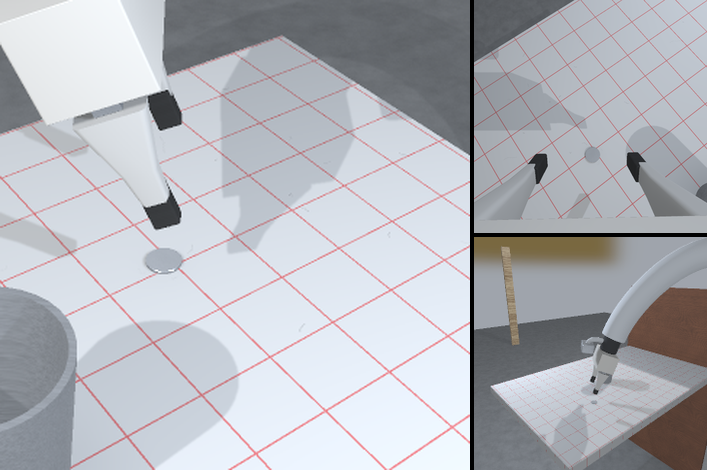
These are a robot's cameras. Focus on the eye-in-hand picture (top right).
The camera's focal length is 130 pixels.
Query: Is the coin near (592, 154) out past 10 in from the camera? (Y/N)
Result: N
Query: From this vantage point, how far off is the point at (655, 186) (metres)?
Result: 0.072 m
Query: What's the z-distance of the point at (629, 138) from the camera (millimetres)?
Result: 176 mm
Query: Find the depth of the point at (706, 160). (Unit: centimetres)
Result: 17.3 cm
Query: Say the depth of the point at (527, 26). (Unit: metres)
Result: 0.932 m
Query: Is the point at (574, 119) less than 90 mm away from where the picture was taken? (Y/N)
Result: N
